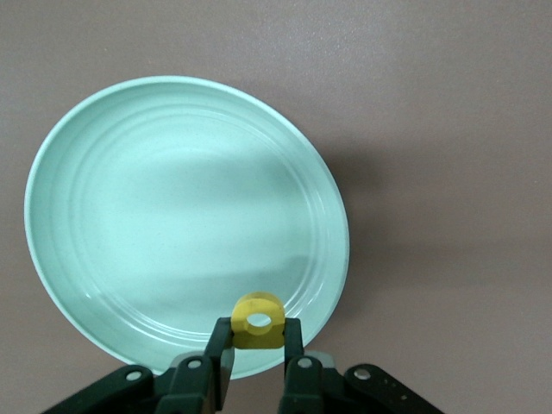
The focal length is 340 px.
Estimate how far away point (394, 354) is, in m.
0.25
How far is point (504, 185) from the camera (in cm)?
20.6
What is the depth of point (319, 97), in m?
0.20
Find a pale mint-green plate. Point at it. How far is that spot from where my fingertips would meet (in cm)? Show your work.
Where the fingertips would meet: pixel (257, 337), depth: about 16.4 cm
Pale mint-green plate: pixel (178, 198), depth: about 21.5 cm
Forward = object depth - fingertip depth = 21.5 - 16.4 = 5.1 cm
Right of the fingertips: about -5.4 cm
Down from the fingertips: about -7.0 cm
Total distance = sqrt(forward^2 + right^2 + down^2) = sqrt(5.1^2 + (-5.4)^2 + (-7.0)^2) = 10.2 cm
